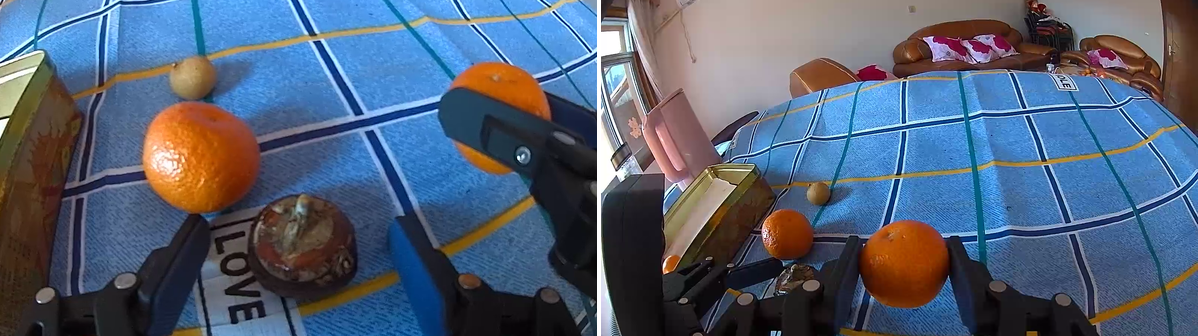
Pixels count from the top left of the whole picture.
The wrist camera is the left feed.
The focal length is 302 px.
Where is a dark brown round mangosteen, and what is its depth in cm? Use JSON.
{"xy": [305, 257], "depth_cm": 9.3}
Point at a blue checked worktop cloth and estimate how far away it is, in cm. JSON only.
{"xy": [406, 13], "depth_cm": 22.2}
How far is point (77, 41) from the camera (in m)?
0.181
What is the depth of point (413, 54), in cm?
19.5
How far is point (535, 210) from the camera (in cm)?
12.2
